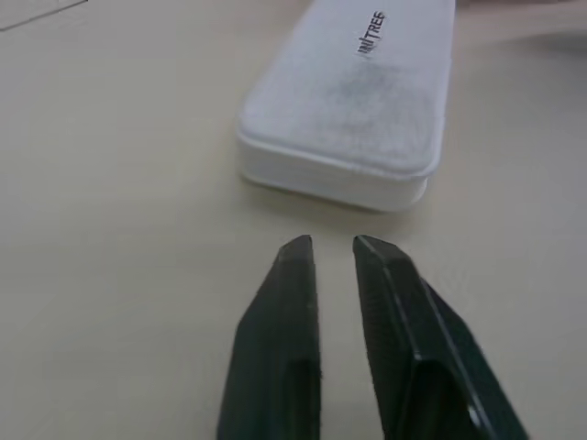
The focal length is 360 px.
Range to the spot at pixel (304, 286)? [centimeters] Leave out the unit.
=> 6.7
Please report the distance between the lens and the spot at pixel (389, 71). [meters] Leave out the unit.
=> 0.163
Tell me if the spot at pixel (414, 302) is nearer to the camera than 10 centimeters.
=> yes
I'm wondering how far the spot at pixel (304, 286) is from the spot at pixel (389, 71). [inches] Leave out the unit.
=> 5.2
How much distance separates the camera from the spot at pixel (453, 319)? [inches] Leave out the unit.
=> 2.5
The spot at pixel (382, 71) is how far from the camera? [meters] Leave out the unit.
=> 0.163
